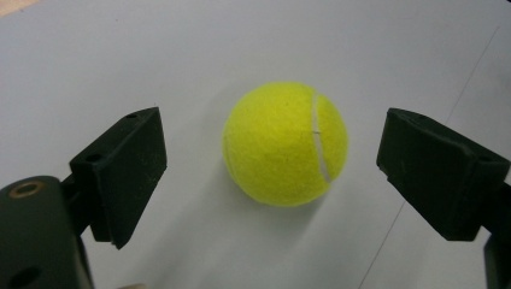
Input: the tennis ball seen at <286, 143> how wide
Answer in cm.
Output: 6.2 centimetres
